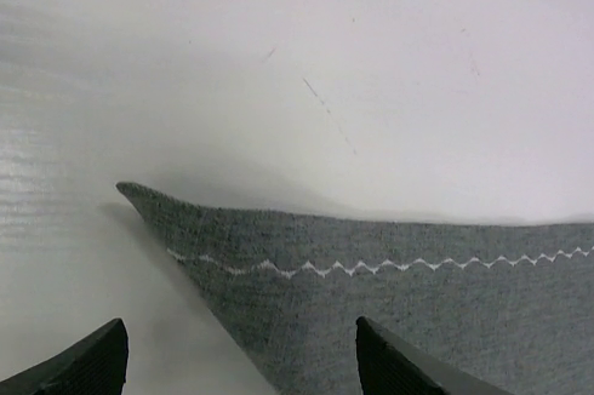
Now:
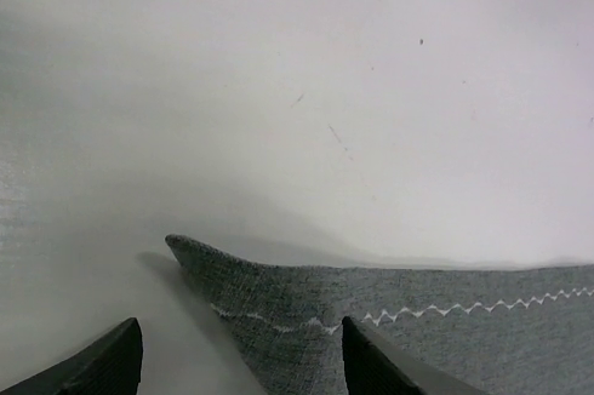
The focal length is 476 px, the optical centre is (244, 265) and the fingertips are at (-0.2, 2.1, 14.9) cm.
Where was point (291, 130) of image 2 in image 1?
[260, 83]
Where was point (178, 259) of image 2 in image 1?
[135, 207]
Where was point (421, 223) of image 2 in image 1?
[407, 176]
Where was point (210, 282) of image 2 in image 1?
[161, 227]
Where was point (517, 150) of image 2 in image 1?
[524, 102]
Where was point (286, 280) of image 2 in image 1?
[231, 222]
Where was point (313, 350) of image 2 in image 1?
[269, 293]
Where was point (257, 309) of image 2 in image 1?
[207, 252]
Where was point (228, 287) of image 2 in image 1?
[177, 230]
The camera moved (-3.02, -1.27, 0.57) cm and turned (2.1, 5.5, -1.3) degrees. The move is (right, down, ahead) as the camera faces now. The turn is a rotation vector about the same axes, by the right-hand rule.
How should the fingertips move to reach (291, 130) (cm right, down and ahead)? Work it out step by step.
Match in image 1: (260, 83)
Lens distortion: small
With the camera's turn undone = (260, 83) rotated by (-2.1, -5.5, 1.3) degrees = (218, 102)
Disparity in x = 218 - 291 = -73 px
Pixels from centre = 218 - 244 = -26 px
Depth = (focal length * move right - pixels from centre * move ahead) / disparity = (476 * (-3.02) - (-26) * 0.57) / (-73) = (-1437.52 - (-14.82)) / (-73) = -1422.7 / (-73) = 19.5 cm
Right of the camera = (x - centre x) * depth / focal length = (291 - 244) * 19.5 / 476 = 1.9 cm
Down from the camera = (y - centre y) * depth / focal length = (130 - 265) * 19.5 / 476 = -5.5 cm
Offset = (right, down, depth) - fingertips = (1.9, -5.5, 19.5) - (-0.2, 2.1, 14.9) = (2.1, -7.6, 4.6) cm
Between the fingers? no
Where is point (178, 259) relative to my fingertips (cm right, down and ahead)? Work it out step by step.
Match in image 1: (135, 207)
Lens distortion: small
With the camera's turn undone = (135, 207) rotated by (-2.1, -5.5, 1.3) degrees = (87, 220)
Disparity in x = 87 - 178 = -91 px
Pixels from centre = 87 - 244 = -157 px
Depth = (focal length * move right - pixels from centre * move ahead) / disparity = (476 * (-3.02) - (-157) * 0.57) / (-91) = (-1437.52 - (-89.49)) / (-91) = -1348.03 / (-91) = 14.8 cm
Right of the camera = (x - centre x) * depth / focal length = (178 - 244) * 14.8 / 476 = -2.1 cm
Down from the camera = (y - centre y) * depth / focal length = (259 - 265) * 14.8 / 476 = -0.2 cm
Offset = (right, down, depth) - fingertips = (-2.1, -0.2, 14.8) - (-0.2, 2.1, 14.9) = (-1.9, -2.3, -0.1) cm
Between the fingers? no
